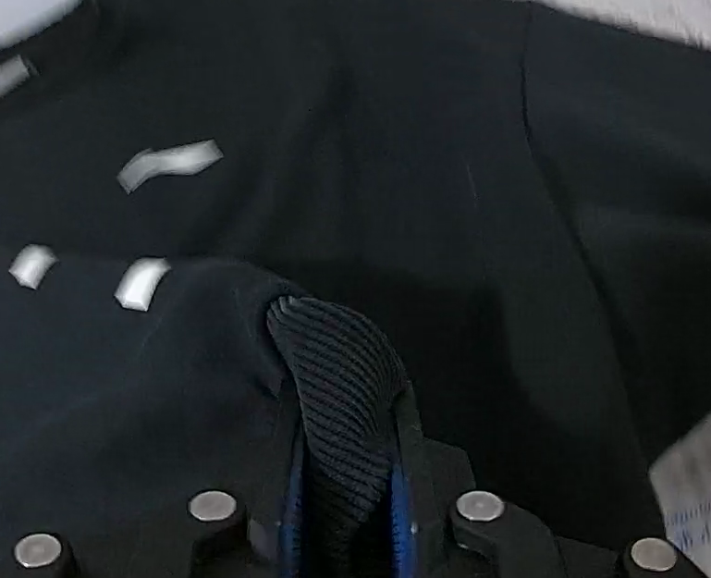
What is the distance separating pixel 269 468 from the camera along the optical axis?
88mm

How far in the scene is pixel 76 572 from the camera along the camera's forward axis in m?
0.065

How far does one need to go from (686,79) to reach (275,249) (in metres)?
0.180

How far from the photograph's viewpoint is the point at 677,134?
177 mm

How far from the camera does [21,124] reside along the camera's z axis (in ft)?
0.918

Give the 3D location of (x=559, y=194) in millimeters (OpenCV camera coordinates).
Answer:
(69, -31, 184)

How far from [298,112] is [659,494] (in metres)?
0.200

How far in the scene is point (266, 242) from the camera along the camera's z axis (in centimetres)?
19.6

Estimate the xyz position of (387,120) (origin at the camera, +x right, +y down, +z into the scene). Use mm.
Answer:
(13, -66, 219)

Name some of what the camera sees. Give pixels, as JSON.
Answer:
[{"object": "ribbed cuff", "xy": [335, 363]}]

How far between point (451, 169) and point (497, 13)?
10.1 centimetres

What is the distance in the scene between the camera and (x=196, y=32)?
284 mm

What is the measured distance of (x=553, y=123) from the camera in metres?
0.195

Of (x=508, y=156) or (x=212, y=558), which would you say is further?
(x=508, y=156)

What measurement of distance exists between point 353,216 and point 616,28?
0.513ft

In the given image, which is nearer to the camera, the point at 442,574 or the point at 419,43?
the point at 442,574

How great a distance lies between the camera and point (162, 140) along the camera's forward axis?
9.50 inches

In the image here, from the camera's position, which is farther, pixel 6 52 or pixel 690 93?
pixel 6 52
